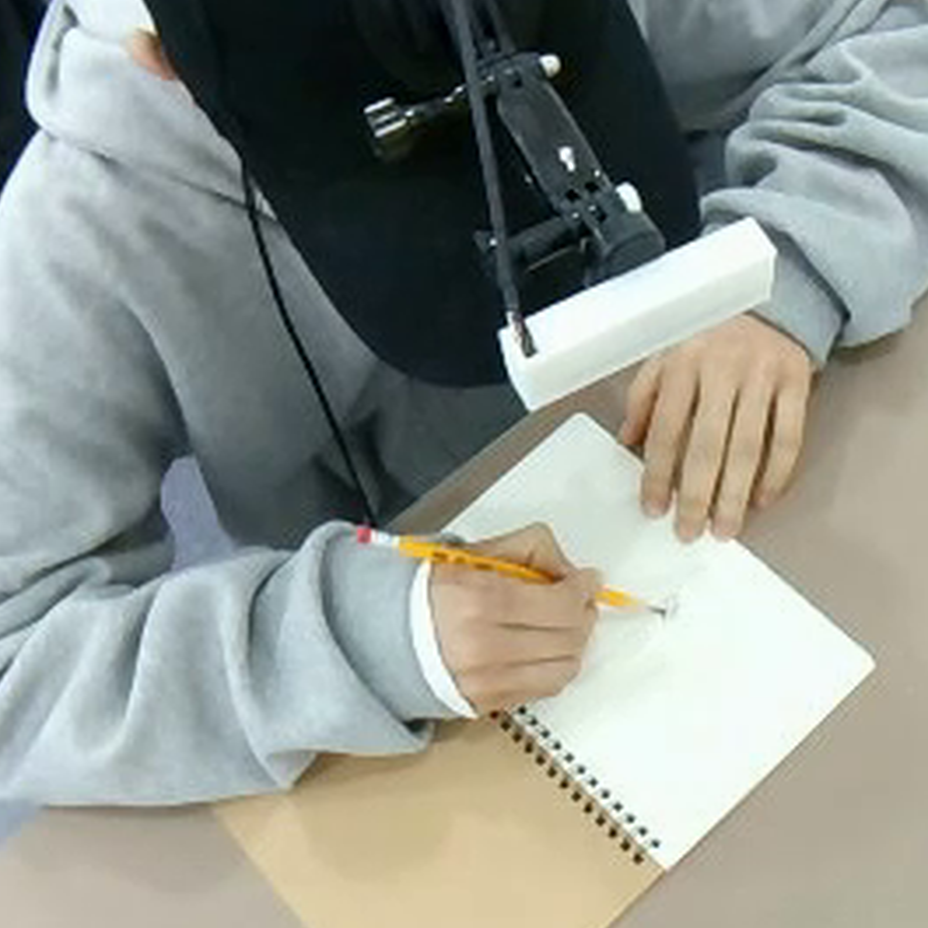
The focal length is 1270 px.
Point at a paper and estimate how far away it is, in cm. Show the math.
Pixel: (684, 709)
Edges: (537, 719), (722, 543)
Apparent size = √((722 − 537)² + (719 − 543)²) = 255 px
Physical size ≈ 12.5 cm
Depth = focal length × physical size / apparent size = 1270 × 12.5 / 255 = 62.3 cm
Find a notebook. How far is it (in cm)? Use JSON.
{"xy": [456, 873], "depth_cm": 57.8}
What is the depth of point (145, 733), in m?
0.553
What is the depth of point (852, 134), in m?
0.633
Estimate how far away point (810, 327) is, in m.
0.615
